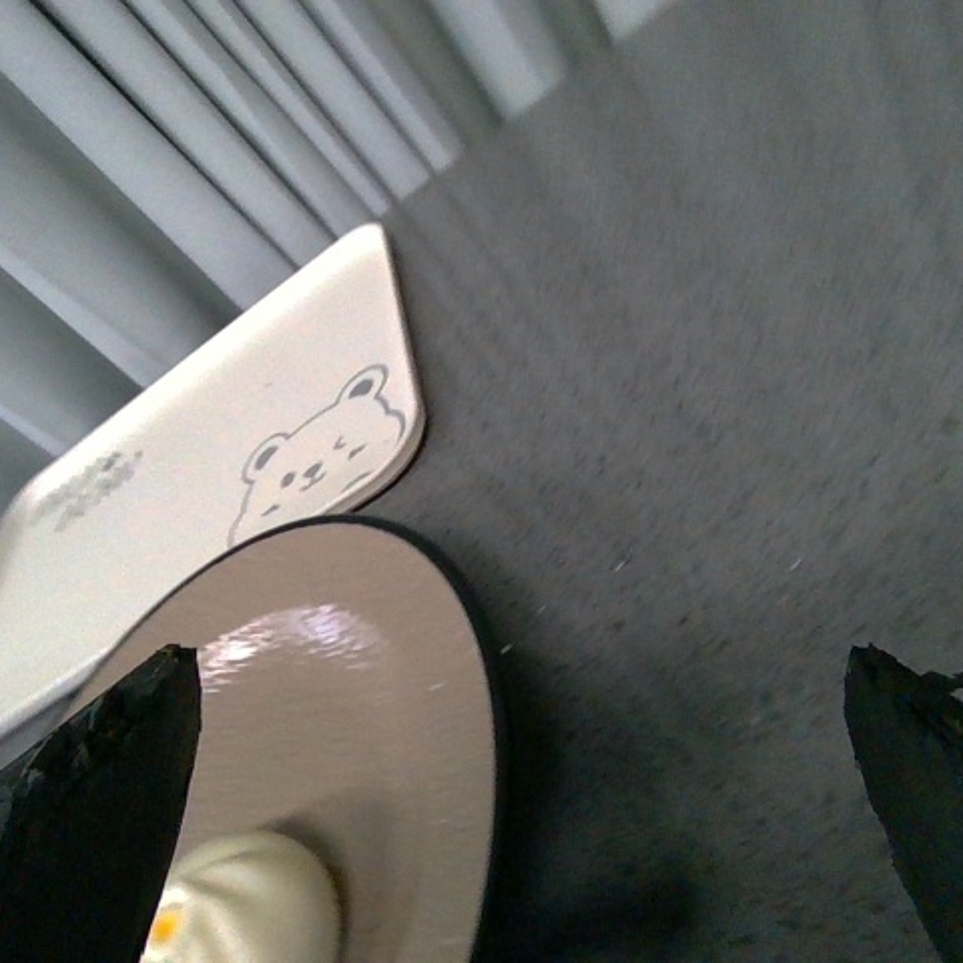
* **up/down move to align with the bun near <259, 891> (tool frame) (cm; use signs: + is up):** -11.3
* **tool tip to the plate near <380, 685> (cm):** 15.1
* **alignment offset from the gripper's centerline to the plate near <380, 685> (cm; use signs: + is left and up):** (2.6, -10.4)
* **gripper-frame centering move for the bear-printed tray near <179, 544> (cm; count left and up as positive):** (15.4, -18.1)
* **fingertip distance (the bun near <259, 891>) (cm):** 13.1
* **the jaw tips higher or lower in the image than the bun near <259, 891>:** higher
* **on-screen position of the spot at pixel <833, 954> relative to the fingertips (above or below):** below
